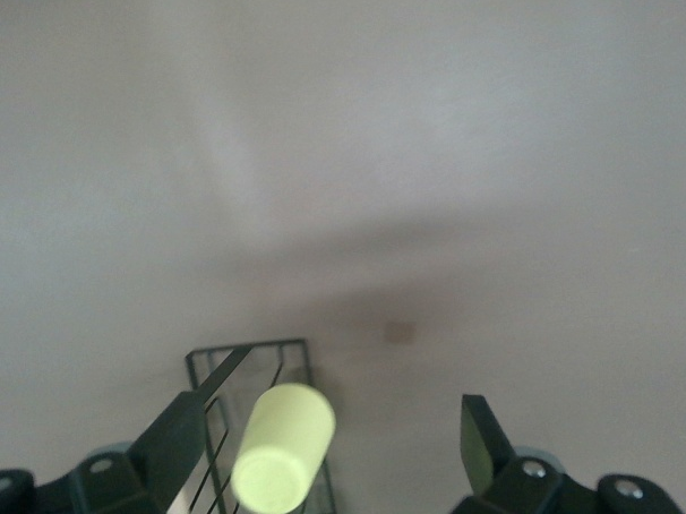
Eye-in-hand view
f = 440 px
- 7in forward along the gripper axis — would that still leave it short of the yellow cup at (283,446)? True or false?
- false
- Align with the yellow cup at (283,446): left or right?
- left
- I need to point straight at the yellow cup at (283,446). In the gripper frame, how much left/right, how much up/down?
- left: 1.6in, then down: 3.3in
